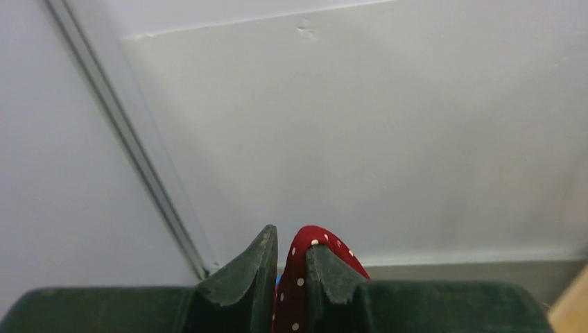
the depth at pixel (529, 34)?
465 mm
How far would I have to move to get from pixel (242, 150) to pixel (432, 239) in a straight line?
536 mm
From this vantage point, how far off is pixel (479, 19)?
455 mm
